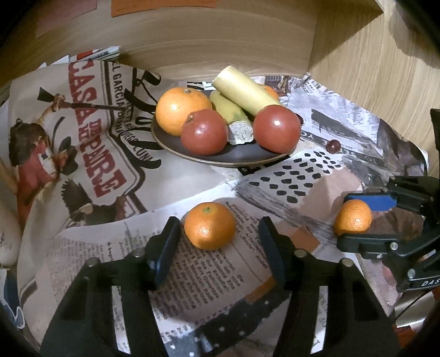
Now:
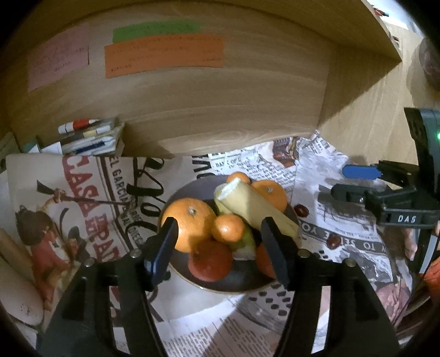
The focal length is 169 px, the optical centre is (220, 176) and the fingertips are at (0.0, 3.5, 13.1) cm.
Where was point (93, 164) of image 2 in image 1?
[97, 66]
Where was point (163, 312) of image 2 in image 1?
[149, 200]
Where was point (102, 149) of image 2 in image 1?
[107, 56]
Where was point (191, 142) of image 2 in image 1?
[187, 70]
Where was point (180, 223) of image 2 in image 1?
[175, 101]
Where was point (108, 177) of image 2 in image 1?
[109, 80]
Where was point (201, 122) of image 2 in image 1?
[197, 52]
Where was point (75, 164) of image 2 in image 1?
[80, 67]
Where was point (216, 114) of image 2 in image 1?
[210, 46]
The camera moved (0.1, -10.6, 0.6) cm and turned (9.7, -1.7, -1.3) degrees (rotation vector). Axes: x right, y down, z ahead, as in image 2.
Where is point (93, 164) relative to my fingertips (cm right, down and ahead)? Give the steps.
In image 1: (97, 66)
Lens distortion: too large to triangulate
Depth ≈ 16.1 cm
Right of the camera ≈ -15.2 cm
Down from the camera ≈ -1.5 cm
Offset = (right, down, depth) - fingertips = (-15.2, -1.5, 16.1) - (0.0, 3.5, 13.1) = (-15.2, -5.0, 3.0) cm
Between the fingers? no
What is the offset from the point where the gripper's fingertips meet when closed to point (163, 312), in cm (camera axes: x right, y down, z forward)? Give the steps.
In image 1: (149, 200)
Lens distortion: too large to triangulate
Depth ≈ 13.3 cm
Right of the camera ≈ -6.2 cm
Down from the camera ≈ 15.1 cm
Offset = (right, down, depth) - fingertips = (-6.2, 15.1, 13.3) - (0.0, 3.5, 13.1) = (-6.2, 11.6, 0.2) cm
Between the fingers? no
